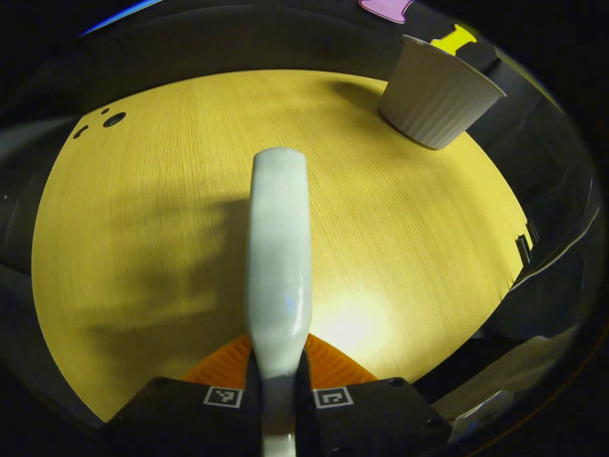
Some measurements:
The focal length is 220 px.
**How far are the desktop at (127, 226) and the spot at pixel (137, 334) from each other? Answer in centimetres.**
13.2cm

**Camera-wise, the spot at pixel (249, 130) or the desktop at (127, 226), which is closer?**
the desktop at (127, 226)

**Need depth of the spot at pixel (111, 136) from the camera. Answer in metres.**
0.215m

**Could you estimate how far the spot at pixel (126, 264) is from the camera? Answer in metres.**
0.161m

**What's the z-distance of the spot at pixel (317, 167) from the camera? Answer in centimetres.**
25.9cm

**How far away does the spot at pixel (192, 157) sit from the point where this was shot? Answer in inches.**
8.9in

